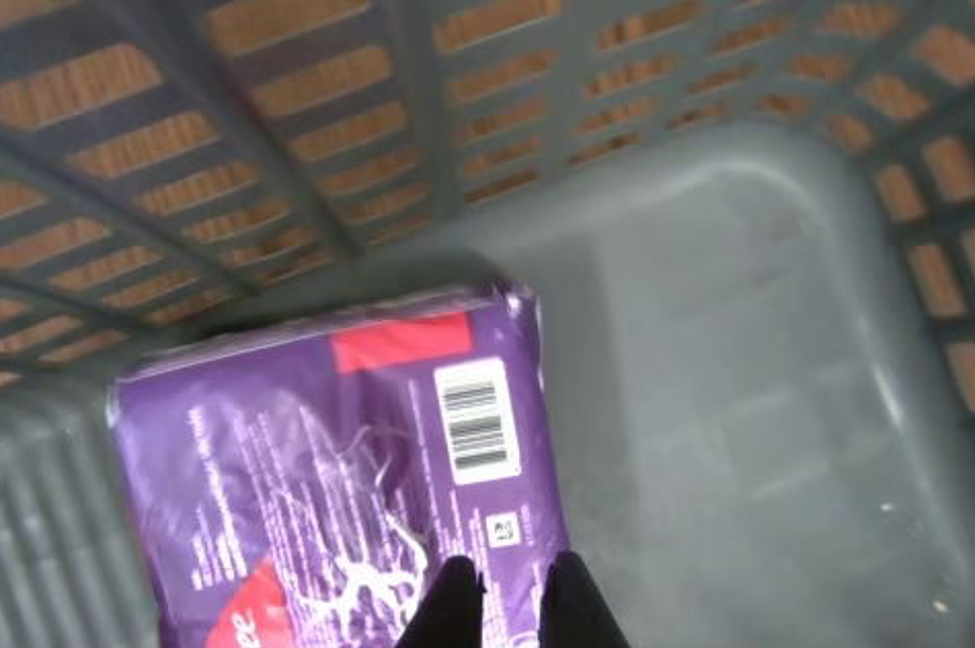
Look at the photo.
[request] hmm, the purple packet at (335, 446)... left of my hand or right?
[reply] left
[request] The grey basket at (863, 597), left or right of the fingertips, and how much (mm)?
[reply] right by 135 mm
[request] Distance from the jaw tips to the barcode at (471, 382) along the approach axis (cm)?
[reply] approx. 9.0 cm
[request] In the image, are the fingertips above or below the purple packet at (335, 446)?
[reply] below
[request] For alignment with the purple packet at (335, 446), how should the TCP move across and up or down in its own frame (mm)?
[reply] left by 44 mm and down by 30 mm
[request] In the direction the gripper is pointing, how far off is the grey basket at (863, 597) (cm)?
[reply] approx. 11.0 cm
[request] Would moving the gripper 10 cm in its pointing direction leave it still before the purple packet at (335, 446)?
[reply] nope
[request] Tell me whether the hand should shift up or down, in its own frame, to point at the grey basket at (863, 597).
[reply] down
